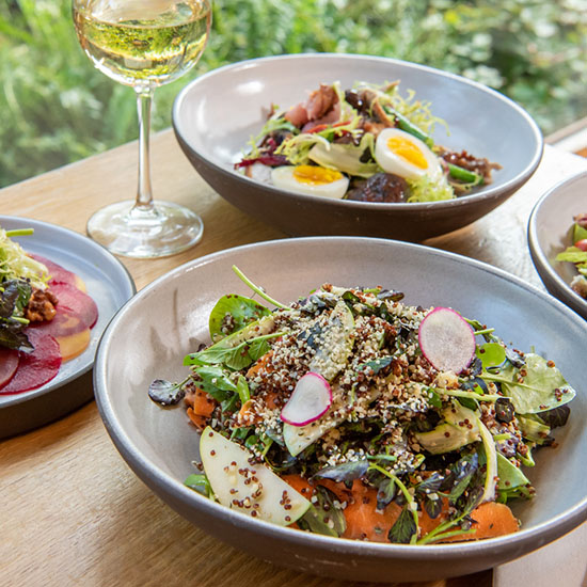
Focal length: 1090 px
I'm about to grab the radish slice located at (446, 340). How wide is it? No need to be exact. It's about 3 cm across.
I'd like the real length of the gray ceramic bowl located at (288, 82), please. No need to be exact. I'd put the gray ceramic bowl located at (288, 82) at 25 cm.
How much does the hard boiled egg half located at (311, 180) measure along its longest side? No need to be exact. Roughly 5 cm at its longest.
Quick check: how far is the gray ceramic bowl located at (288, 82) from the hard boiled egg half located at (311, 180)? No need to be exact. Close to 17 cm.
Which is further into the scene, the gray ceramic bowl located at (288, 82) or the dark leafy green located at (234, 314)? My answer is the gray ceramic bowl.
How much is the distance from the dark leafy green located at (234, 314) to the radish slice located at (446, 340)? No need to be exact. Around 10 cm, point to point.
